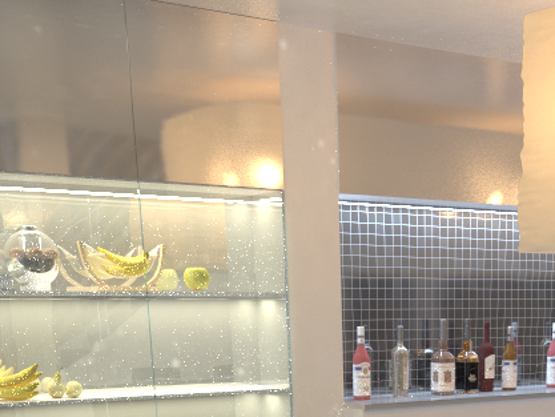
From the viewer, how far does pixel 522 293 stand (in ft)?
10.6

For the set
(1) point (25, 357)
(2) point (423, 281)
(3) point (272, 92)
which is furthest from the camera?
(2) point (423, 281)

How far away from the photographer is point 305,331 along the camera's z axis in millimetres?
2716

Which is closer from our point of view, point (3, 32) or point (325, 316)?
point (3, 32)

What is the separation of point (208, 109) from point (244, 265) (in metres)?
0.31

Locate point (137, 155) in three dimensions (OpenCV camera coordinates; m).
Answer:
(-0.28, -0.09, 2.54)

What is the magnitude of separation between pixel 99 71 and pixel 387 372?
1.00 meters

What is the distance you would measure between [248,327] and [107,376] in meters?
0.35

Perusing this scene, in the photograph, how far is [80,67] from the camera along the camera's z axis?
98.2 inches

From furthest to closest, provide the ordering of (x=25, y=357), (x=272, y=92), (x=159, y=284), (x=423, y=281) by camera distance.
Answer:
(x=423, y=281) > (x=272, y=92) > (x=159, y=284) > (x=25, y=357)

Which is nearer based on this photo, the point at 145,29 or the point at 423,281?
the point at 145,29

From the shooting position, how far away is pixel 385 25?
8.99 ft

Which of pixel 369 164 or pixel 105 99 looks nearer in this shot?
pixel 105 99

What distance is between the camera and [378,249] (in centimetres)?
299

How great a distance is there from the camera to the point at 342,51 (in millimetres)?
2817

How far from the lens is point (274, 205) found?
269 cm

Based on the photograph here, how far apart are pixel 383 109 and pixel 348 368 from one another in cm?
60

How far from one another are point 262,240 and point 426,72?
61cm

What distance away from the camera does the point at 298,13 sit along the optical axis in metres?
2.66

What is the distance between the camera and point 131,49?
2551 mm

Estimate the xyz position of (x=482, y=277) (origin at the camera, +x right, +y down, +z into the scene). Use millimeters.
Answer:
(556, 165, 3160)

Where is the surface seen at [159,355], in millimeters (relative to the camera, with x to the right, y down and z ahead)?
(-263, 303, 2513)

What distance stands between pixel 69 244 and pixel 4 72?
313mm
